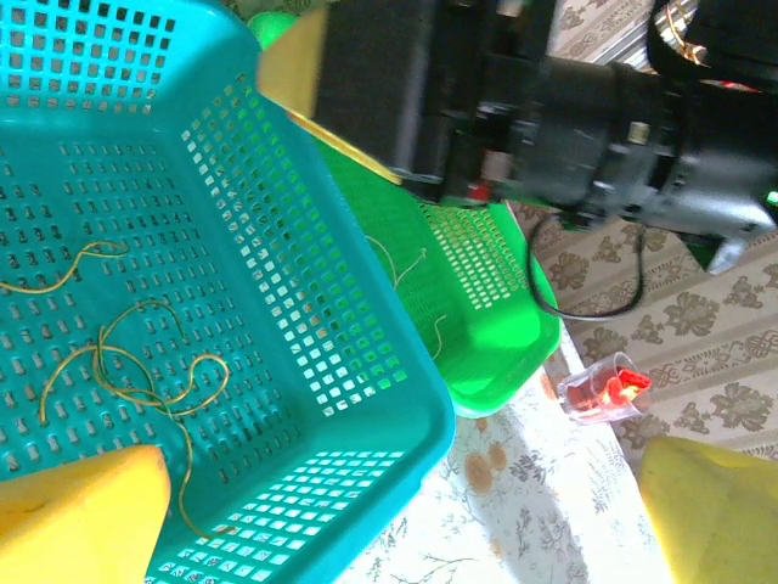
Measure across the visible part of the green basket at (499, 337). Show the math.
Real size: about 14.5 cm
Edges: (401, 281), (515, 221)
Size in the image = sqrt((515 - 401)^2 + (281 - 221)^2) = 129 px
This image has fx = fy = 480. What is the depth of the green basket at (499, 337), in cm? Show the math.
Depth = focal length * real size / size in the image = 480 * 14.5 / 129 = 54.0 cm
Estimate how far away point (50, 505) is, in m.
0.069
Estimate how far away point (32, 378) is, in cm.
25.0
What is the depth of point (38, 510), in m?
0.068
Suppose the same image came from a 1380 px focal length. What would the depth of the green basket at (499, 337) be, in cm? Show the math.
Depth = focal length * real size / size in the image = 1380 * 14.5 / 129 = 155.1 cm
